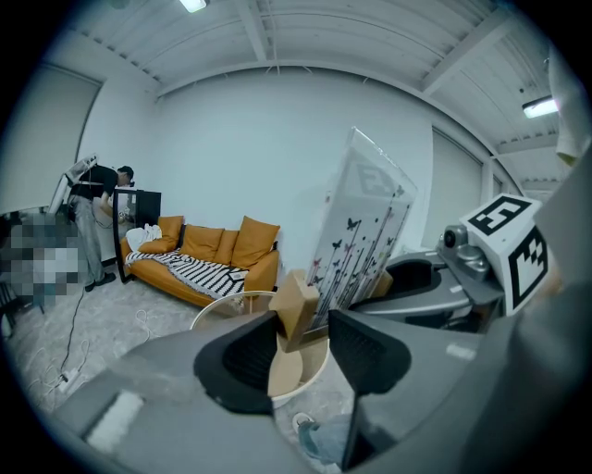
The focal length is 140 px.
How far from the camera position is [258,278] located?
2.668 ft

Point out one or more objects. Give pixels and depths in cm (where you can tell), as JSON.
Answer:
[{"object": "orange sofa", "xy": [208, 255], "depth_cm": 115.9}, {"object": "pale wooden base block", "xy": [296, 308]}]

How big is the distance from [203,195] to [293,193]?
99.1cm

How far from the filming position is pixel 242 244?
1209 millimetres

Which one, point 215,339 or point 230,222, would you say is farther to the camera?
point 230,222

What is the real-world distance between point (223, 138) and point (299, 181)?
0.973m

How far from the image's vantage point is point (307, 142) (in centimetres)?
116.1

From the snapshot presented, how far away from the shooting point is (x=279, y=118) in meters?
1.128

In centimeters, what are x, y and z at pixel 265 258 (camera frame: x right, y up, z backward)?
(-26.2, -16.4, -109.2)

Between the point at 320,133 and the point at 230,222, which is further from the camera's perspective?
the point at 230,222

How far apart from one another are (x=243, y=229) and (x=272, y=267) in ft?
1.513

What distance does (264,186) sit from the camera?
1265mm

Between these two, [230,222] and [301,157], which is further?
[230,222]

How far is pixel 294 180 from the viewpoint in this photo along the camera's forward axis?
1238 mm

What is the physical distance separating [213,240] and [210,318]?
845mm

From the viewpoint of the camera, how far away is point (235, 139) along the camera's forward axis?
119.1cm

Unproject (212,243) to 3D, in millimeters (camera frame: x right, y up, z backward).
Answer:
(-820, -53, -1201)

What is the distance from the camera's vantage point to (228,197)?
4.285 feet
